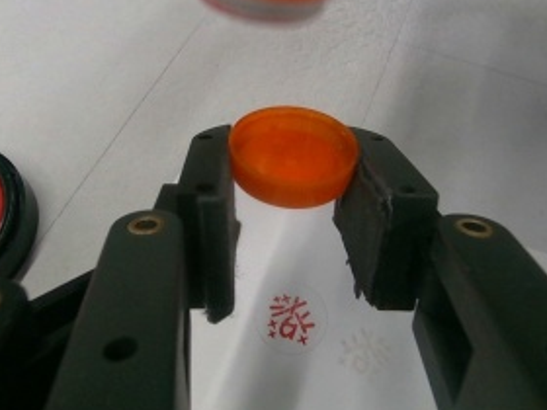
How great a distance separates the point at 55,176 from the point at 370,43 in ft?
0.504

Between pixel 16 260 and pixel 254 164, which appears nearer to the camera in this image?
pixel 254 164

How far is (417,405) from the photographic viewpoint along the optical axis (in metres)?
0.129

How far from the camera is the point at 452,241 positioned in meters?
0.064

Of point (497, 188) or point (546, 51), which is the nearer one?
point (497, 188)

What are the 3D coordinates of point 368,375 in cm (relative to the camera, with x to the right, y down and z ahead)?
(2.9, 5.3, 13.2)

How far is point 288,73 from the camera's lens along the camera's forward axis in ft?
0.636

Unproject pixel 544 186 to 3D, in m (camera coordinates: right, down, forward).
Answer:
(0.105, -0.007, 0.168)

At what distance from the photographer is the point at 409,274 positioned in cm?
7.2

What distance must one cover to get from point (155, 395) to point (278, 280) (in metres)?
0.107

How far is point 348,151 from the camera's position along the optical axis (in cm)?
8.1

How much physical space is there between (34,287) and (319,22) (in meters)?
0.173

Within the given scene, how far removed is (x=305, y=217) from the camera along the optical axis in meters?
0.158

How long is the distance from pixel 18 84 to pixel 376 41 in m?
0.167

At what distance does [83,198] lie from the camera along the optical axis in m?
0.159

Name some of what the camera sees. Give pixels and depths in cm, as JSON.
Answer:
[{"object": "white sheet", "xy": [518, 94], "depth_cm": 19.2}, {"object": "orange cap", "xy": [294, 155], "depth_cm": 8.1}]

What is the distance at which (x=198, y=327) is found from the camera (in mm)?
137

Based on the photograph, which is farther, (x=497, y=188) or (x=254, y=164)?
(x=497, y=188)
